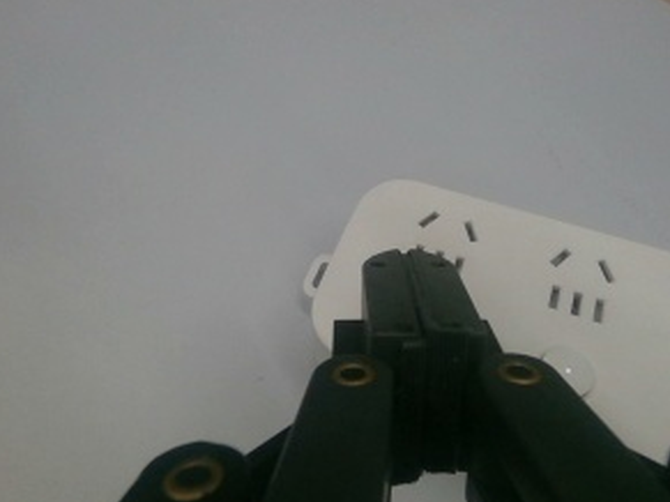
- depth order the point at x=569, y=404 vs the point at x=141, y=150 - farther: point at x=141, y=150
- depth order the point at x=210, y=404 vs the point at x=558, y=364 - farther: point at x=210, y=404
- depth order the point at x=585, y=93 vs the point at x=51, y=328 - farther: point at x=585, y=93
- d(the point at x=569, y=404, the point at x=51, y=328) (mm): 177
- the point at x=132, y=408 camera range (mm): 164
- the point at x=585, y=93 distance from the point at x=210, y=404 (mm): 217
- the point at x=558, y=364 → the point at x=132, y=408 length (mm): 132
